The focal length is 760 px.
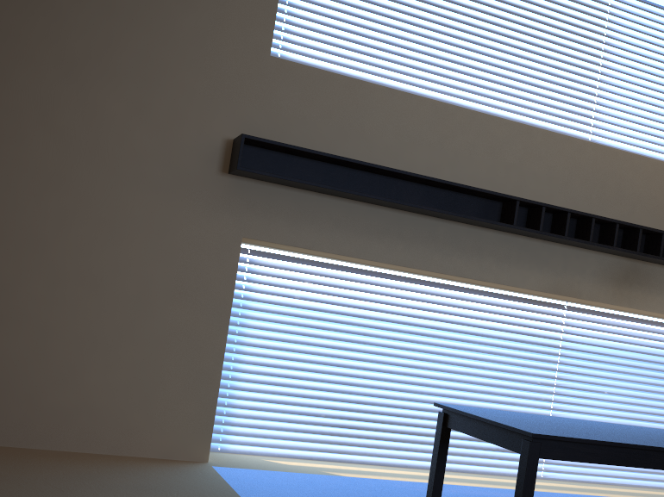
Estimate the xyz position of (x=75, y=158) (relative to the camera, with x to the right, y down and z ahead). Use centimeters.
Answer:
(-146, -52, 435)

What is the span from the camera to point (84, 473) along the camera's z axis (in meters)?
3.83

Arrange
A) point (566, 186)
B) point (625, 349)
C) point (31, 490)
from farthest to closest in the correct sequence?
point (625, 349) > point (566, 186) > point (31, 490)

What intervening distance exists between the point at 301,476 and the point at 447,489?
3.28ft

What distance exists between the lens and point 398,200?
5070mm

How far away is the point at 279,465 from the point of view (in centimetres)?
481

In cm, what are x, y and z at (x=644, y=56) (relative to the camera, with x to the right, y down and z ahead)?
(250, -153, 634)

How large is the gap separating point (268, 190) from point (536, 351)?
2531 millimetres

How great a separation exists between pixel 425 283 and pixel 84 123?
258 centimetres

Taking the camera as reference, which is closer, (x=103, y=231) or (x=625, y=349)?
(x=103, y=231)

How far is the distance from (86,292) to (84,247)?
0.85 feet

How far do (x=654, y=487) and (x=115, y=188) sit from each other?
491cm

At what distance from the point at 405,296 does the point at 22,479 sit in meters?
2.90

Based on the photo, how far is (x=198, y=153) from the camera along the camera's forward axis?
4.62 meters

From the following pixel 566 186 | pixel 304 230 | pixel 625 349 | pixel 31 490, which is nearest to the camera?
pixel 31 490

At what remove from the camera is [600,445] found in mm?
3605

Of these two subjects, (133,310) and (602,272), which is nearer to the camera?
(133,310)

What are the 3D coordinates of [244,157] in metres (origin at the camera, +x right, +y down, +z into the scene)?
(-0.53, -0.56, 4.69)

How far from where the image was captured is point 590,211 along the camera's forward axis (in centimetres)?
567

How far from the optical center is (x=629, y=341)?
6.22 m

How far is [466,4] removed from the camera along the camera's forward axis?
5749mm

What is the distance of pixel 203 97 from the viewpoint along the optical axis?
183 inches
